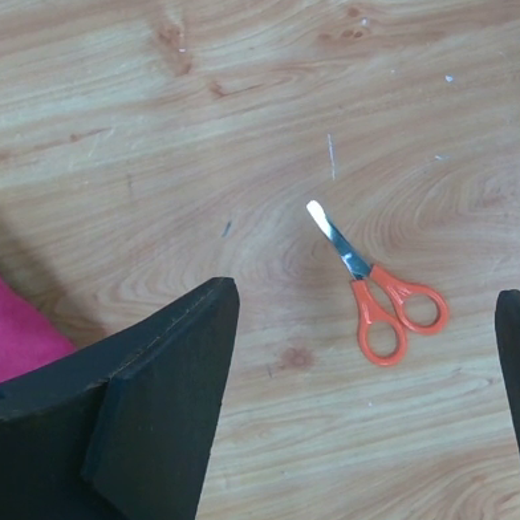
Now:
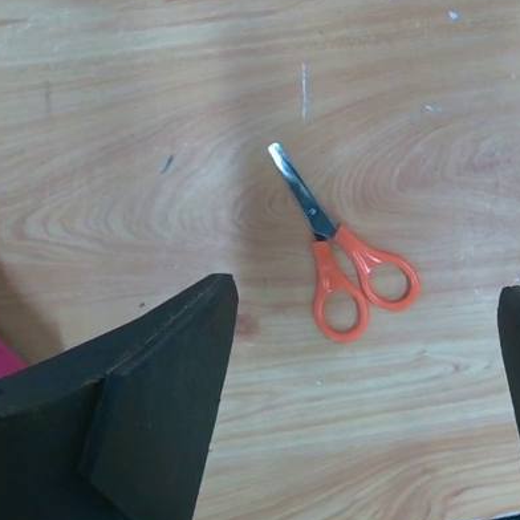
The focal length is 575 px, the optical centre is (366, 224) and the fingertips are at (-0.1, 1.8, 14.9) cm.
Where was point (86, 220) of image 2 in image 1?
[166, 281]
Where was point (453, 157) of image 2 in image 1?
[464, 196]
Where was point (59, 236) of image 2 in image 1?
[145, 297]
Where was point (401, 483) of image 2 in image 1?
[453, 492]
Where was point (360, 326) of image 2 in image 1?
[400, 351]
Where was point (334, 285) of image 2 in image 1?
[373, 316]
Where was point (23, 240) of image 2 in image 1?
[118, 303]
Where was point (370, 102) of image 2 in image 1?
[388, 159]
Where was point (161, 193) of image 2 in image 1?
[223, 252]
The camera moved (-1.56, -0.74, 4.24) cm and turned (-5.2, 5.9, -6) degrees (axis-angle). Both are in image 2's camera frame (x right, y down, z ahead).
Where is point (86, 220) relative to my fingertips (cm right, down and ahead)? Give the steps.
In image 1: (166, 281)
Lens distortion: small
With the camera's turn undone = (166, 281) rotated by (5.2, -5.9, 6) degrees = (95, 205)
Parallax in y = 205 - 220 = -15 px
Pixels from centre = 205 - 224 = -19 px
Depth = (focal length * move down - pixels from centre * move ahead) / parallax = (575 * (-0.74) - (-19) * 4.24) / (-15) = (-425.5 - (-80.56)) / (-15) = -344.94 / (-15) = 23.0 cm
Right of the camera = (x - centre x) * depth / focal length = (86 - 366) * 23.0 / 575 = -11.2 cm
Down from the camera = (y - centre y) * depth / focal length = (220 - 224) * 23.0 / 575 = -0.2 cm
Offset = (right, down, depth) - fingertips = (-11.2, -0.2, 23.0) - (-0.1, 1.8, 14.9) = (-11.1, -2.0, 8.1) cm
Between the fingers? no
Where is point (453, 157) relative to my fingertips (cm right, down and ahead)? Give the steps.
In image 1: (464, 196)
Lens distortion: small
With the camera's turn undone = (464, 196) rotated by (5.2, -5.9, 6) degrees = (410, 151)
Parallax in x = 410 - 453 = -43 px
Pixels from centre = 410 - 366 = 44 px
Depth = (focal length * move right - pixels from centre * move ahead) / parallax = (575 * (-1.56) - 44 * 4.24) / (-43) = (-897 - 186.56) / (-43) = -1083.56 / (-43) = 25.2 cm
Right of the camera = (x - centre x) * depth / focal length = (453 - 366) * 25.2 / 575 = 3.8 cm
Down from the camera = (y - centre y) * depth / focal length = (157 - 224) * 25.2 / 575 = -2.9 cm
Offset = (right, down, depth) - fingertips = (3.8, -2.9, 25.2) - (-0.1, 1.8, 14.9) = (3.9, -4.7, 10.3) cm
Between the fingers? no
